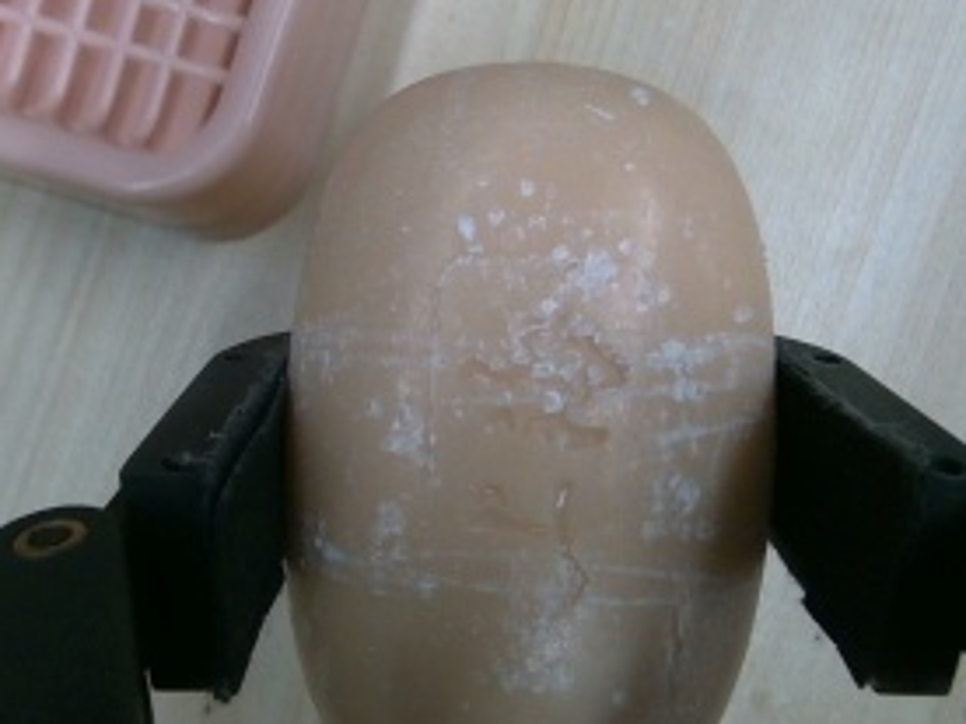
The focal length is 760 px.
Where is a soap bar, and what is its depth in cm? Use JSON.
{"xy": [533, 341], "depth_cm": 7.4}
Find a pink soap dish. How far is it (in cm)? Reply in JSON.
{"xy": [106, 54], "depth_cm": 13.4}
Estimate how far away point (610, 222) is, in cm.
7.5
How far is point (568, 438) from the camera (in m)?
0.074
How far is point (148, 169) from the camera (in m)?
0.118
